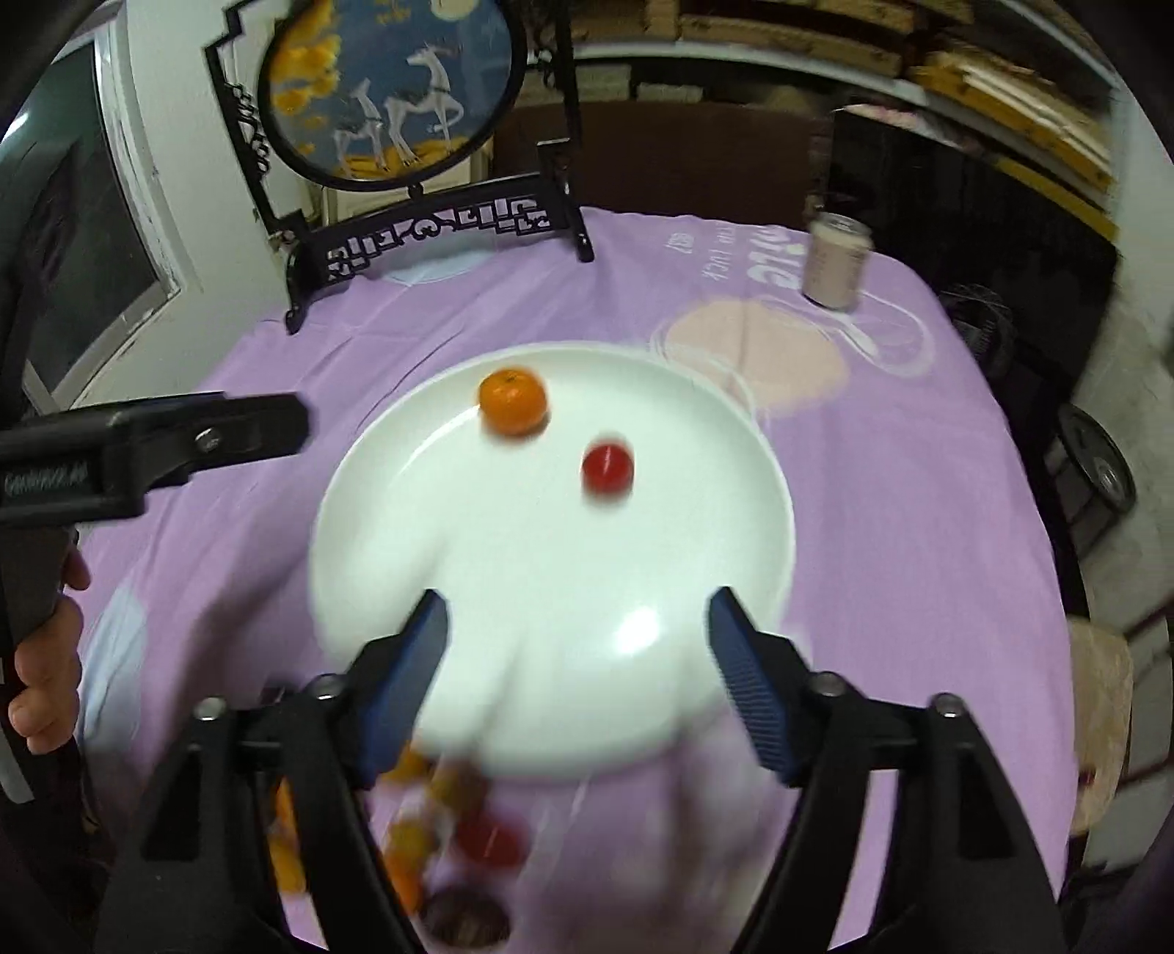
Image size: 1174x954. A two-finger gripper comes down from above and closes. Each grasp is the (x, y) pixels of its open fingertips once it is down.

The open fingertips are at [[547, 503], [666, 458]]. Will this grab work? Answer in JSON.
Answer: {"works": true}

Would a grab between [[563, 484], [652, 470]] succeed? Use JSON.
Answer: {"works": true}

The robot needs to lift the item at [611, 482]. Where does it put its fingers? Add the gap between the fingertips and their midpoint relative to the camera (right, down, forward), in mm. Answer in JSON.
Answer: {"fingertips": [[564, 483], [652, 477]], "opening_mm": 50, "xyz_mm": [15, 0, 256]}

